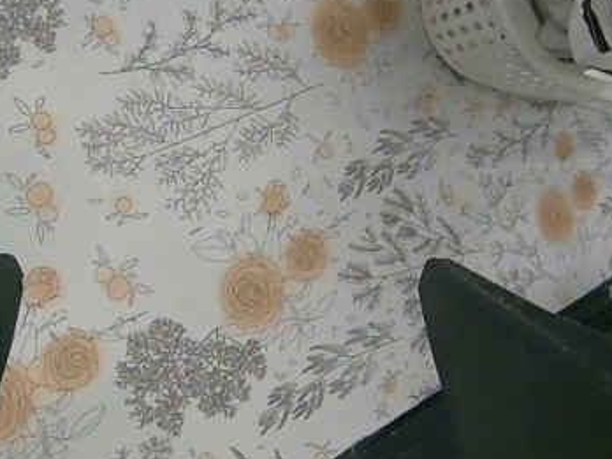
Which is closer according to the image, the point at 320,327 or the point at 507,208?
the point at 320,327

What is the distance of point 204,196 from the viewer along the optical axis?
0.372 metres

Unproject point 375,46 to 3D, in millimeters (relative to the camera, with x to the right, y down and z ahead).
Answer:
(44, -118, 446)

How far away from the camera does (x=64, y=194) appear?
0.329m

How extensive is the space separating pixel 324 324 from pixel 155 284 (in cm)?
10.8

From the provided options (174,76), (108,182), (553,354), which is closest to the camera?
(553,354)

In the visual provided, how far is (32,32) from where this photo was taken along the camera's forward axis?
32.4 cm

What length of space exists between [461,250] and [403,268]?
5.2 cm

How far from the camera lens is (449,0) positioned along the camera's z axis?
0.437 m

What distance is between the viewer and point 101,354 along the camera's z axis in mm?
335

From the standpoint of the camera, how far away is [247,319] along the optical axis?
38.2 centimetres

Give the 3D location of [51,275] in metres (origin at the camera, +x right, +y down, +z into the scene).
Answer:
(-0.123, 0.022, 0.324)

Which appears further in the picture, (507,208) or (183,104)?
(507,208)

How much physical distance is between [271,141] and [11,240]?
0.156m

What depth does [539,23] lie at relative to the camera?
0.401 meters

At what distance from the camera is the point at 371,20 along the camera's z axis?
0.446m

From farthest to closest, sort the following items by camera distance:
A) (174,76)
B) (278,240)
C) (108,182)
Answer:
(278,240) > (174,76) > (108,182)

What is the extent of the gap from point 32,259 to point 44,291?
0.64 inches

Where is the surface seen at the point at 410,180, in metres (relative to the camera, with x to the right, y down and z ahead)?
(0.066, -0.032, 0.455)

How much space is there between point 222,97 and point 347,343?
0.532 feet

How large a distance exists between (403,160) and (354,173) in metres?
0.041

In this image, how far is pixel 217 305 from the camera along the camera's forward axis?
1.223 ft

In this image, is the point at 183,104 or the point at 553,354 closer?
the point at 553,354
